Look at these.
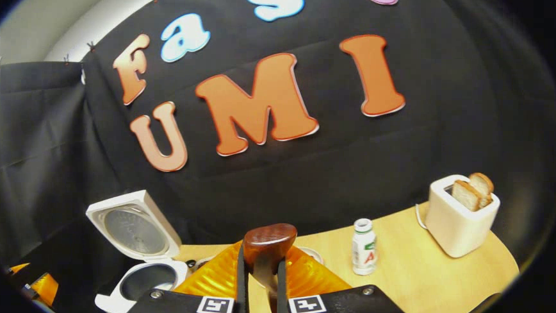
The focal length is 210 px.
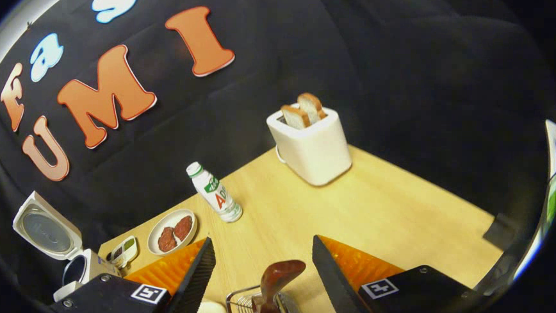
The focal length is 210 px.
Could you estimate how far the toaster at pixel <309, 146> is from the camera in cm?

40.6 cm

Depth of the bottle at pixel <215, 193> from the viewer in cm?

45.1 cm

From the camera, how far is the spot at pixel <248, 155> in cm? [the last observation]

79.5 cm

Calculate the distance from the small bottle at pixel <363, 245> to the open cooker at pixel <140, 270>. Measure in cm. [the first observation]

60.9 cm

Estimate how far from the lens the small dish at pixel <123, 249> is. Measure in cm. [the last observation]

51.9 cm

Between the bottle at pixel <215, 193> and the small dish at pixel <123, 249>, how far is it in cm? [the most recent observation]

51.3 cm

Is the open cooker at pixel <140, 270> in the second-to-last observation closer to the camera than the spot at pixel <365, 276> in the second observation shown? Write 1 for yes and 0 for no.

0

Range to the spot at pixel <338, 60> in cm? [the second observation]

73.6 cm

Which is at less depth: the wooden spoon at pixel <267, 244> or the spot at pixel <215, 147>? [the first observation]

The wooden spoon at pixel <267, 244>

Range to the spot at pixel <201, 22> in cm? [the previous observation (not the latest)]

56.9 cm

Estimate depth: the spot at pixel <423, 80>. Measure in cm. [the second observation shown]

51.7 cm

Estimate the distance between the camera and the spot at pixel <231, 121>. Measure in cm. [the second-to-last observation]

66.4 cm

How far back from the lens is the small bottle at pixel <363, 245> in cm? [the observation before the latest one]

37.0 cm

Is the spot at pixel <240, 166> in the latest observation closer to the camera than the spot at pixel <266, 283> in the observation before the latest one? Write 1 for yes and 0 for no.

0

